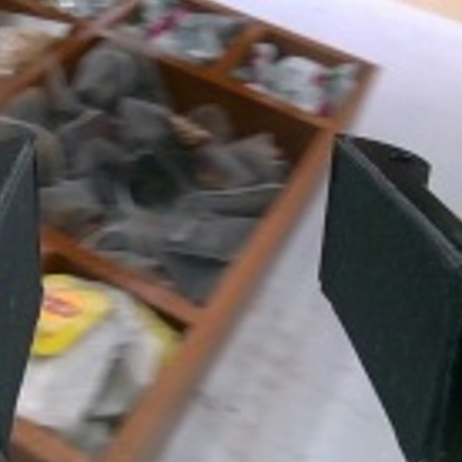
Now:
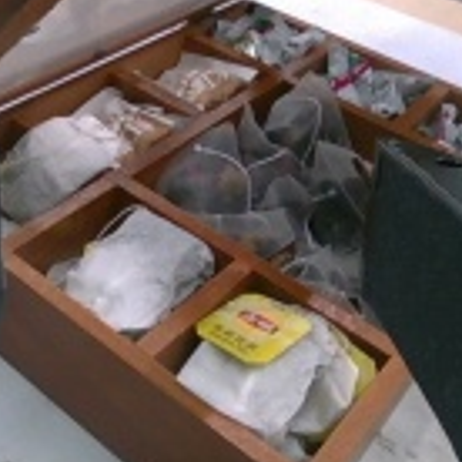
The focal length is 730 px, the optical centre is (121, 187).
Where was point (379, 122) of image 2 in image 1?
[193, 70]
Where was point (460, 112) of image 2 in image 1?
[278, 51]
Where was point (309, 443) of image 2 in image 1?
[114, 424]
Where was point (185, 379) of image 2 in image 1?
out of view
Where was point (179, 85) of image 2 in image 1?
out of view
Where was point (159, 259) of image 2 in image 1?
out of view
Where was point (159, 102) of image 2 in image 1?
out of view
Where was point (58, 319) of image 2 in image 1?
out of view
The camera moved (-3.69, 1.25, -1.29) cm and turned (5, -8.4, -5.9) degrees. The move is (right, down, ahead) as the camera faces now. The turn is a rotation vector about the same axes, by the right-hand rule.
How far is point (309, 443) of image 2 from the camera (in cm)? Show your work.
Same point in image 1: (114, 424)
Lens distortion: small
Without the rotation = (114, 424) rotated by (-5, 8.4, 5.9) degrees = (194, 502)
Shift in x = 194 − 309 = -115 px
Pixels from centre = 194 − 121 = 73 px
Depth = (focal length × move right − pixels from centre × move ahead) / shift = (730 × (-3.69) − 73 × (-1.29)) / (-115) = (-2693.7 − (-94.17)) / (-115) = -2599.53 / (-115) = 22.6 cm
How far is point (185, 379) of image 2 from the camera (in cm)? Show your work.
Same point in image 1: out of view, so can't triangulate
Estimated depth ≈ 21.9 cm
